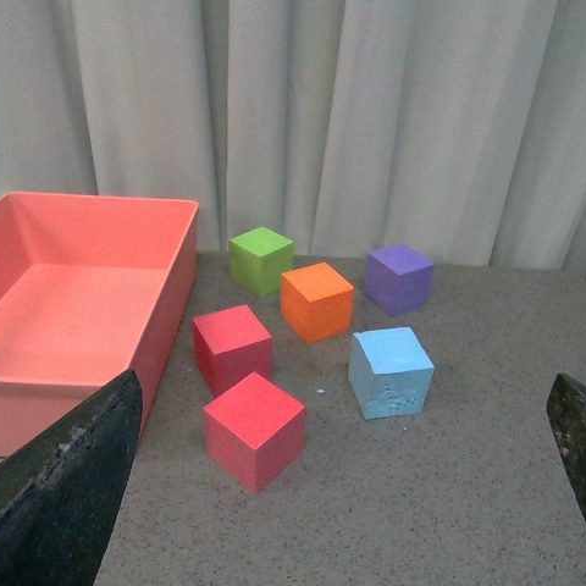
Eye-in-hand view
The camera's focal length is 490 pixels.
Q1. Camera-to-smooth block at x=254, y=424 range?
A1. roughly 37.5cm

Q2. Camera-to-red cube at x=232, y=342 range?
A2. roughly 45.5cm

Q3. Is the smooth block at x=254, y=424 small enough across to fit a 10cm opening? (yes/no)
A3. yes

